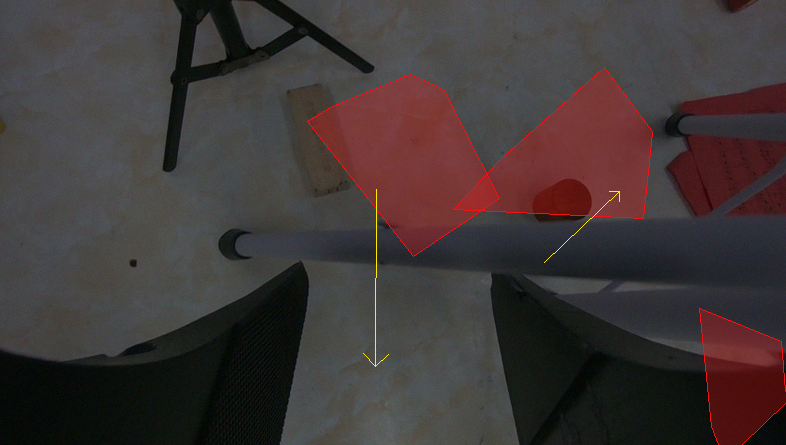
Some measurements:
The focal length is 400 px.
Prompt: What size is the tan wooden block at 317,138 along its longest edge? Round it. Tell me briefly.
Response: I make the tan wooden block at 317,138 about 8 centimetres.

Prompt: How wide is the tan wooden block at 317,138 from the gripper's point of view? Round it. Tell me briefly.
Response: Approximately 3 centimetres.

